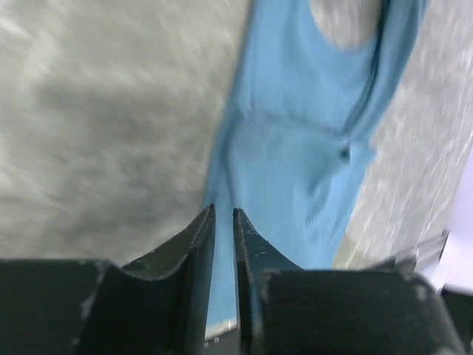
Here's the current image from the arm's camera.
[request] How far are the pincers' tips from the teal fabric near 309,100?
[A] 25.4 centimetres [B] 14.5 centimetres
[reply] [B]
